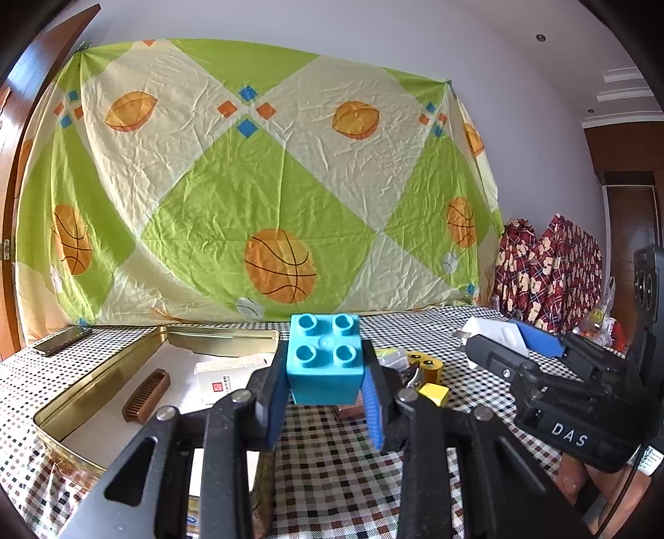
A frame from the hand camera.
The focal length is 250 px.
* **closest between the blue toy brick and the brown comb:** the blue toy brick
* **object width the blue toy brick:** 1.2 inches
